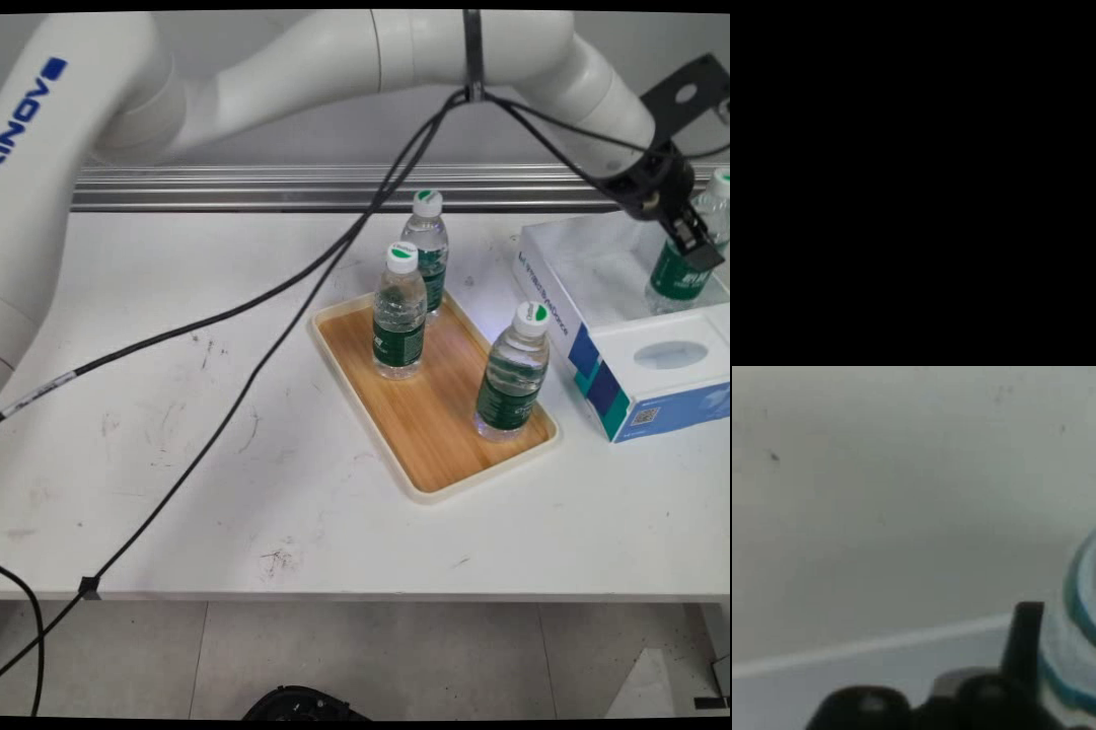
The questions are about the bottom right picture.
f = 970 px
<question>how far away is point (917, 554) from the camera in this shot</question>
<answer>Approximately 0.399 m</answer>
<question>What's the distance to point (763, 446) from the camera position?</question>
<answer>Approximately 0.435 m</answer>
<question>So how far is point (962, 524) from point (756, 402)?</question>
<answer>Approximately 0.117 m</answer>
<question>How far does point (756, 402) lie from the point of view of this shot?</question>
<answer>Approximately 0.448 m</answer>
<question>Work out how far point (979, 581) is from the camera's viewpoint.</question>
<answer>Approximately 0.388 m</answer>
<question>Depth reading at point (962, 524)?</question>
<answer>Approximately 0.402 m</answer>
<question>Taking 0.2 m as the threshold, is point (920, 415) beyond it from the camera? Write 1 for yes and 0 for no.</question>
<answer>1</answer>
